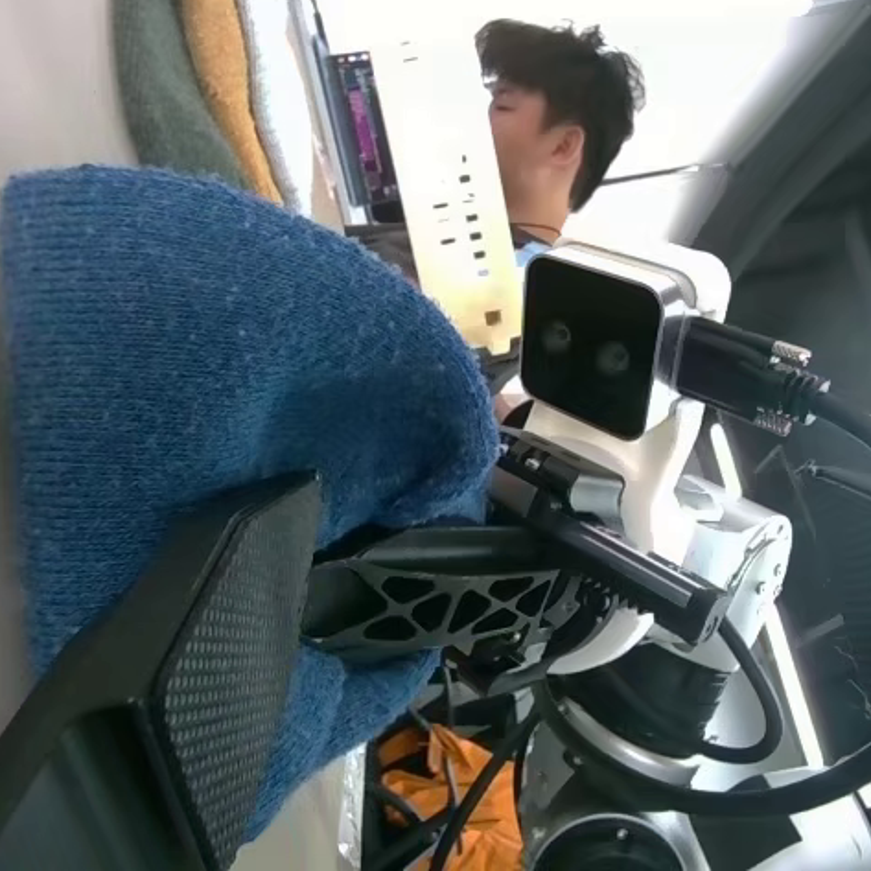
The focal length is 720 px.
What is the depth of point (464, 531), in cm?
13.8
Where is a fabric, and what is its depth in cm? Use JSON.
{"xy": [207, 345], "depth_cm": 8.3}
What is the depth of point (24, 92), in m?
0.115
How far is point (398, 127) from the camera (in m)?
0.396
